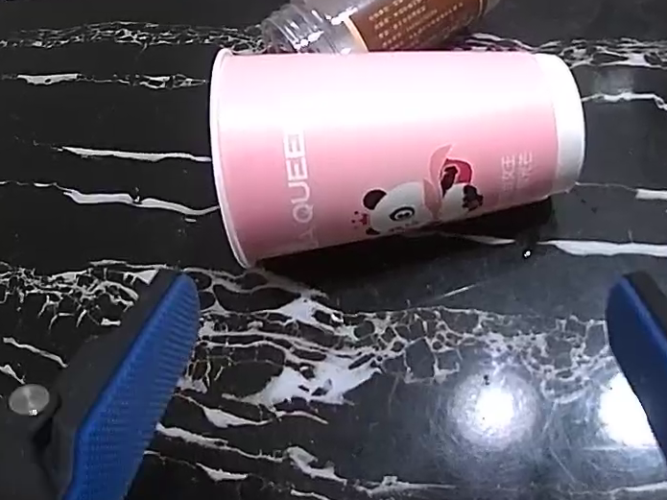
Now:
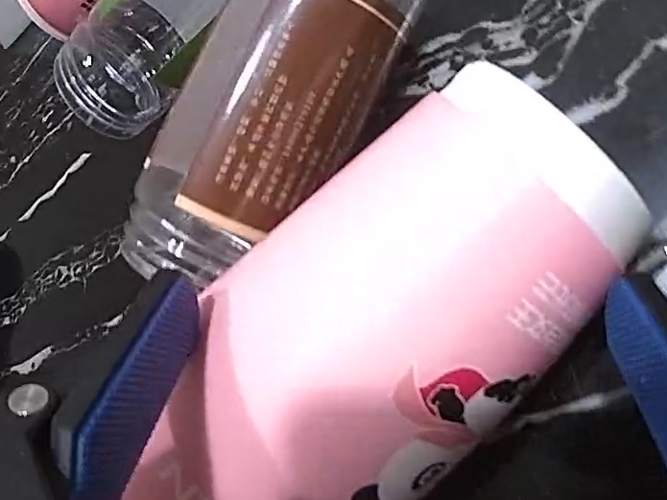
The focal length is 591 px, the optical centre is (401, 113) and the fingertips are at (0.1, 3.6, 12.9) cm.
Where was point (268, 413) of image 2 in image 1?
[352, 126]
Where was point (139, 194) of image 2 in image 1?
out of view
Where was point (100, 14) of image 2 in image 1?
out of view
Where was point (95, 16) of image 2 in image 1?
out of view
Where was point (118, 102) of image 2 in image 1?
out of view
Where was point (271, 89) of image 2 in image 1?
out of view
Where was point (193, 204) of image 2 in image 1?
[349, 22]
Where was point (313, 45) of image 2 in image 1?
out of view
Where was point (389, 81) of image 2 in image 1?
[452, 42]
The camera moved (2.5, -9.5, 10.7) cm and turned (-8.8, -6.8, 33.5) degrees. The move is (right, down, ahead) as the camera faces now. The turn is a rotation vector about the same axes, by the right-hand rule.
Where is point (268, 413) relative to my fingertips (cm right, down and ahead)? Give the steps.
Same point in image 1: (352, 126)
Lens distortion: too large to triangulate
Depth by eye ≈ 10.1 cm
Right of the camera ≈ -2.6 cm
Down from the camera ≈ 5.8 cm
From the fingertips = (right, down, depth) - fingertips = (-2.6, 5.8, 10.1) - (0.1, 3.6, 12.9) = (-2.7, 2.2, -2.8) cm
Between the fingers? maybe
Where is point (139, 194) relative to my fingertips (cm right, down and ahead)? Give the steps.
Same point in image 1: out of view, so can't triangulate
Depth by eye ≈ 16.8 cm
Right of the camera ≈ -8.1 cm
Down from the camera ≈ 2.5 cm
From the fingertips = (right, down, depth) - fingertips = (-8.1, 2.5, 16.8) - (0.1, 3.6, 12.9) = (-8.2, -1.1, 3.9) cm
Between the fingers? no
